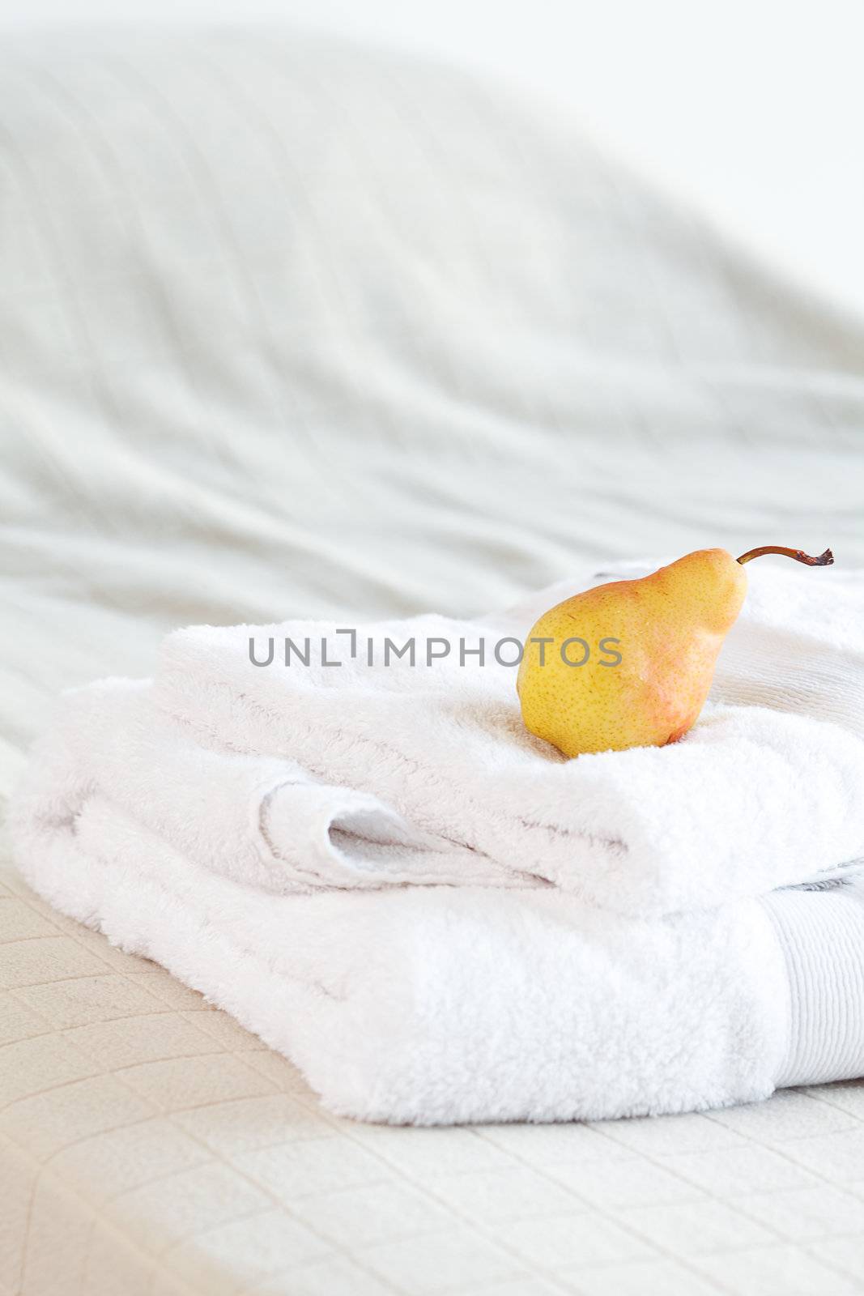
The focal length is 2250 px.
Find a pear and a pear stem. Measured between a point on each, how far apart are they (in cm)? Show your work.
Pear: pixel (634, 654), depth ≈ 78.6 cm
Pear stem: pixel (790, 555), depth ≈ 81.2 cm
Difference across the image ≈ 6.9 cm
Depth difference = 81.2 - 78.6 = 2.6 cm
Total distance = sqrt(difference across the image^2 + depth difference^2) = sqrt(6.9^2 + 2.6^2) = 7.4 cm
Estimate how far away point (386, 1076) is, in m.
0.694
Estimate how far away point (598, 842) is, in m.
0.731
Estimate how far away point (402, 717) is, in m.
0.795
